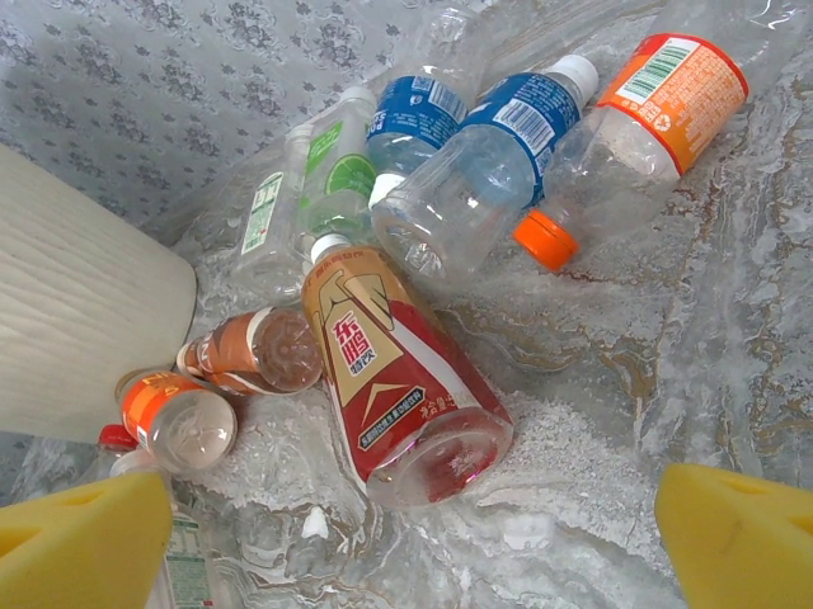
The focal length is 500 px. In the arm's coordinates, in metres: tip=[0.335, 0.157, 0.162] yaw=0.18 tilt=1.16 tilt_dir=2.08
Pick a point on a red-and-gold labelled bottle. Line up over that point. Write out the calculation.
Red-and-gold labelled bottle: pixel (424, 424)
Spot straight below the gripper: (639, 568)
Error right in the image: about -0.051 m
Error up in the image: about 0.051 m
Image right, in the arm's axes = (cos(yaw), sin(yaw)) = (cos(0.18), sin(0.18)) = (0.984, 0.179)
Image up, in the arm's axes = (-sin(yaw), cos(yaw)) = (-0.179, 0.984)
Move = error right * image right + error up * image up = -0.051 * (0.984, 0.179) + 0.051 * (-0.179, 0.984) = (-0.059, 0.041) m
New position = tip + move = (0.335, 0.157) + (-0.059, 0.041) = (0.276, 0.198) m
Distance to move = sqrt((-0.059)^2 + 0.041^2) = 0.072 m
Lined up before the move (within 0.02 m)? 0.072 >= 0.02, so no
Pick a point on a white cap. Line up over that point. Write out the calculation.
White cap: pixel (325, 241)
Spot straight below the gripper: (639, 568)
Error right in the image: about -0.133 m
Error up in the image: about 0.202 m
Image right, in the arm's axes = (cos(yaw), sin(yaw)) = (cos(0.18), sin(0.18)) = (0.984, 0.179)
Image up, in the arm's axes = (-sin(yaw), cos(yaw)) = (-0.179, 0.984)
Move = error right * image right + error up * image up = -0.133 * (0.984, 0.179) + 0.202 * (-0.179, 0.984) = (-0.167, 0.175) m
New position = tip + move = (0.335, 0.157) + (-0.167, 0.175) = (0.168, 0.332) m
Distance to move = sqrt((-0.167)^2 + 0.175^2) = 0.242 m
Lined up before the move (within 0.02 m)? 0.242 >= 0.02, so no
